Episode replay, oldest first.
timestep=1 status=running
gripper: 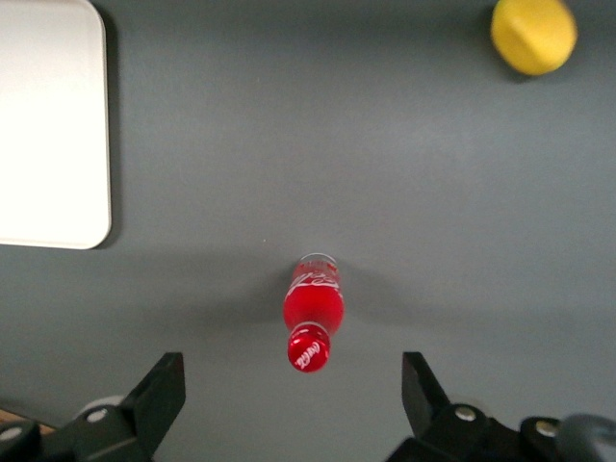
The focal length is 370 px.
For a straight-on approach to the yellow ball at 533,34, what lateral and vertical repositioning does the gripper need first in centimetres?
20.8cm to the right, 20.7cm up

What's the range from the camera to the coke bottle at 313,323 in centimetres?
26.1cm

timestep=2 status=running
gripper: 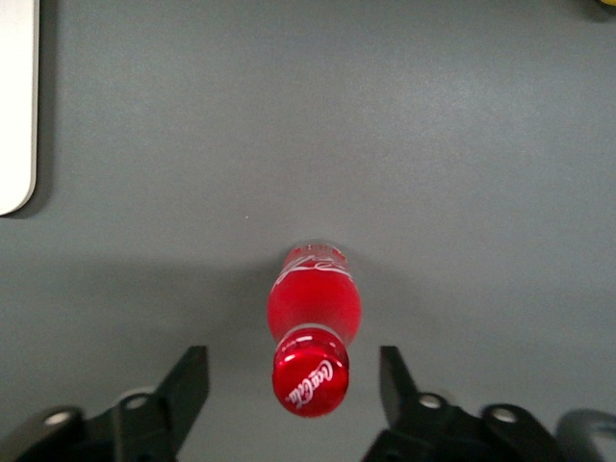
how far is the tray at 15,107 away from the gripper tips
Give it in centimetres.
30.8cm

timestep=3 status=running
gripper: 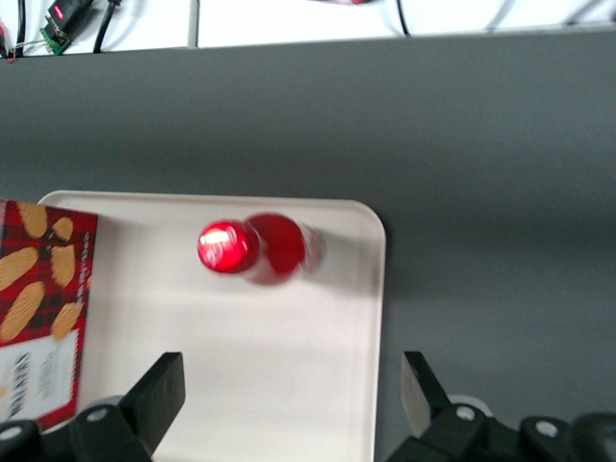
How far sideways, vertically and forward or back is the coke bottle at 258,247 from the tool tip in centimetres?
1.9cm to the left, 3.9cm up, 4.8cm forward

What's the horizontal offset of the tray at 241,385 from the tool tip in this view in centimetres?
6.1cm to the left

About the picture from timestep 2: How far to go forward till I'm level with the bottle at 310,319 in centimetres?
1.2cm

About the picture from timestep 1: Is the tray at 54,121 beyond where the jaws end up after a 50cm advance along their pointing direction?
No

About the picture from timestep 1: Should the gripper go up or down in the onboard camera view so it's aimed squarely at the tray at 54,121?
Up

